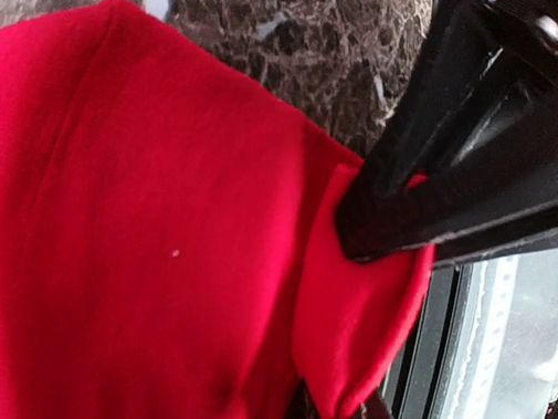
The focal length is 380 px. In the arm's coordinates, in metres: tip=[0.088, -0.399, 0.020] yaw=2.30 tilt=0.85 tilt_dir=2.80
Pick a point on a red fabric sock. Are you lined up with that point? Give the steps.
Red fabric sock: pixel (168, 278)
Going straight down, the gripper lands at: (319, 377)
Error right in the image ≈ -0.039 m
Error up in the image ≈ 0.036 m
Image right, in the arm's axes = (cos(yaw), sin(yaw)) = (cos(2.30), sin(2.30)) = (-0.666, 0.746)
Image up, in the arm's axes = (-sin(yaw), cos(yaw)) = (-0.746, -0.666)
Move = error right · image right + error up · image up = -0.039 · (-0.666, 0.746) + 0.036 · (-0.746, -0.666) = (-0.001, -0.053) m
Target = tip + move = (0.088, -0.399) + (-0.001, -0.053) = (0.087, -0.452) m
Distance to move = √((-0.001)² + (-0.053)²) = 0.053 m
Lined up (within 0.02 m)? 0.053 ≥ 0.02, so no
